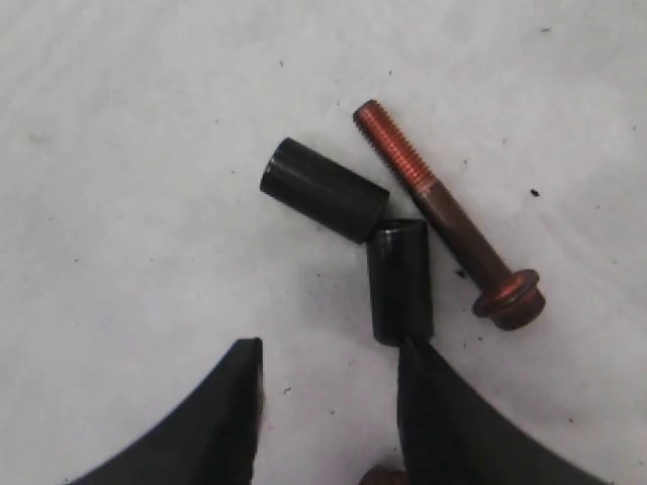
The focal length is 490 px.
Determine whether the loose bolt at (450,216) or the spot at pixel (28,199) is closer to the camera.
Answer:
The loose bolt at (450,216) is closer.
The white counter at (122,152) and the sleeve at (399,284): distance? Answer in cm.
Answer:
They're about 9.7 centimeters apart.
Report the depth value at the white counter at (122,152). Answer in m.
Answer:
0.159 meters from the camera.
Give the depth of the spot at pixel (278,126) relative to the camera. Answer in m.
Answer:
Its depth is about 0.151 meters.
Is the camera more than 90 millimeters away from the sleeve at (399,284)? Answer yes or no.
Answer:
yes
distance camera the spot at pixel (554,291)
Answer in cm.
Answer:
About 15.1 centimeters from the camera.
